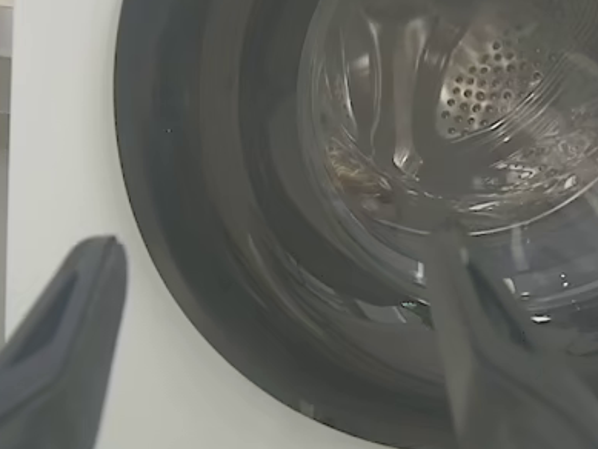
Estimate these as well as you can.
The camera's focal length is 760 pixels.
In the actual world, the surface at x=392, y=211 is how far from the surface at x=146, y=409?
approx 20.2 centimetres

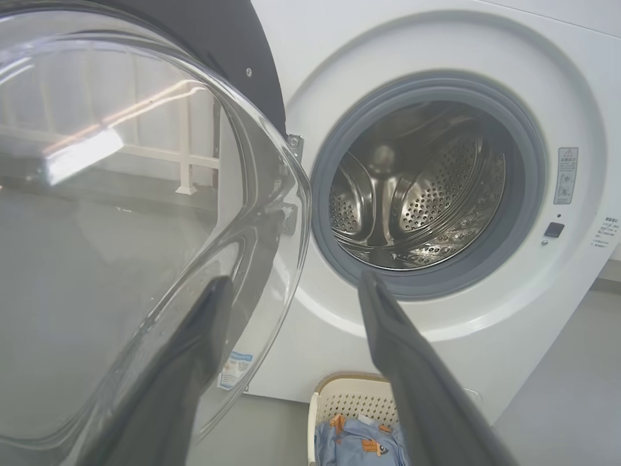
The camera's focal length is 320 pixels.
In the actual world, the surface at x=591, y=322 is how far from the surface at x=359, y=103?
approx 120.0 centimetres

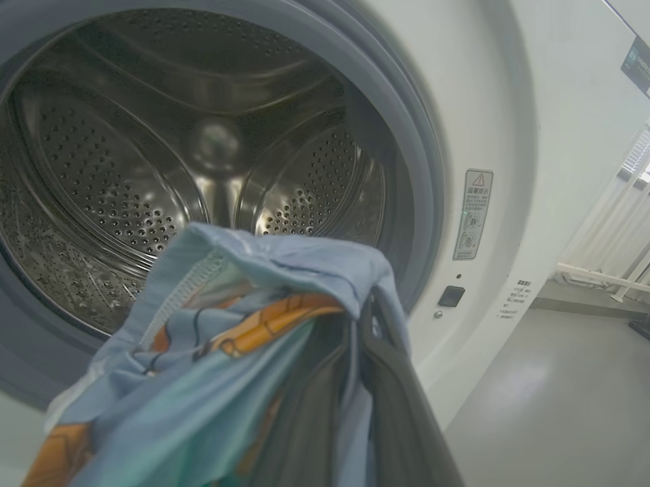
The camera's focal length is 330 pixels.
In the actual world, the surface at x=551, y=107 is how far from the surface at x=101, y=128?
approx 47.8 centimetres

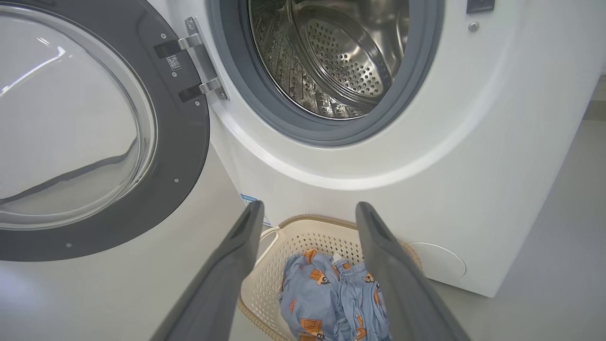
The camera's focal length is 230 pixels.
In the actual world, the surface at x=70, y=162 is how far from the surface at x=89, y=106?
approx 9.8 centimetres

